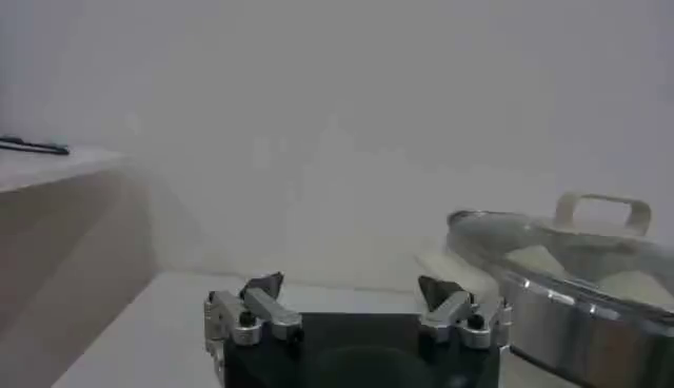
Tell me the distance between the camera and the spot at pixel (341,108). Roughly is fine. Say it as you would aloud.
fifty-nine centimetres

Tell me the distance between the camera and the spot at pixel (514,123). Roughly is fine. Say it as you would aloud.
sixty-one centimetres

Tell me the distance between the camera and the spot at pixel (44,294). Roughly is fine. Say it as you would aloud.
sixty-six centimetres

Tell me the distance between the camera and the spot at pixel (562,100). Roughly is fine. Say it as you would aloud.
sixty-one centimetres

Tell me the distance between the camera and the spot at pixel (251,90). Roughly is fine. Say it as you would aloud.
fifty-eight centimetres

